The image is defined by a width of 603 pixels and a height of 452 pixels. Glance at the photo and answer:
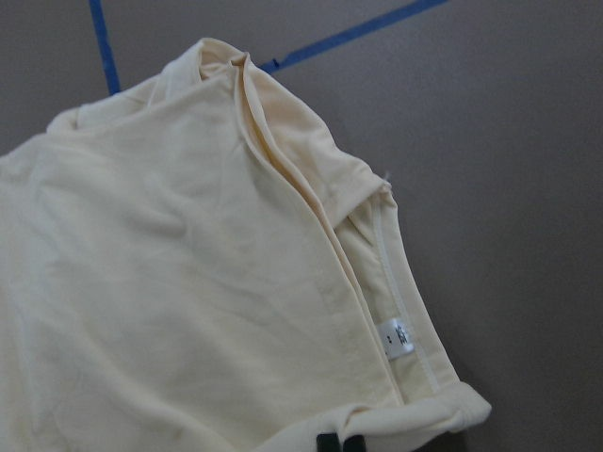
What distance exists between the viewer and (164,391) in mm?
269

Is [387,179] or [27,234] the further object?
[27,234]

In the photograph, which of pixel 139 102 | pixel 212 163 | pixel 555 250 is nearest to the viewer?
pixel 555 250

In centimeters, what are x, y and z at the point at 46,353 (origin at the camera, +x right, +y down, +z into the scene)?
(-16.9, 8.5, 28.7)

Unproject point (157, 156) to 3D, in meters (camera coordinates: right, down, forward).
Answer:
(-0.104, -0.049, 0.313)

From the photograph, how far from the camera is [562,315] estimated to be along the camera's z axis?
249 mm

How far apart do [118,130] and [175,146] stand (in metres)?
0.05

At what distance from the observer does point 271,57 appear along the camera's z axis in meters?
0.33

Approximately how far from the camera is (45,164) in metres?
0.32

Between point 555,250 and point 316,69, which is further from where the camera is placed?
point 316,69

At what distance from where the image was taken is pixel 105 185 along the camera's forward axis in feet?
1.02

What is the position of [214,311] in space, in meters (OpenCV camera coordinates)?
(-0.056, 0.055, 0.279)

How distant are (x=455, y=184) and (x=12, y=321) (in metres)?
0.31

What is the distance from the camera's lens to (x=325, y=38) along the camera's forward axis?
1.061 ft

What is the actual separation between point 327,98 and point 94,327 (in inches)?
8.76

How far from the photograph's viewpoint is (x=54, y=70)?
0.37 m

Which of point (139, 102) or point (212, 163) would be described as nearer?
point (212, 163)

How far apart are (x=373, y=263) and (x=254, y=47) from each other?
189 mm

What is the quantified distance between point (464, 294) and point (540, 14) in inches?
7.85

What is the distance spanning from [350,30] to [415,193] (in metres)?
0.14

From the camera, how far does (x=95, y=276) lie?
11.68 inches

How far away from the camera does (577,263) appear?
254 millimetres

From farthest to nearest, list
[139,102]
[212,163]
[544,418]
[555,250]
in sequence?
[139,102], [212,163], [555,250], [544,418]
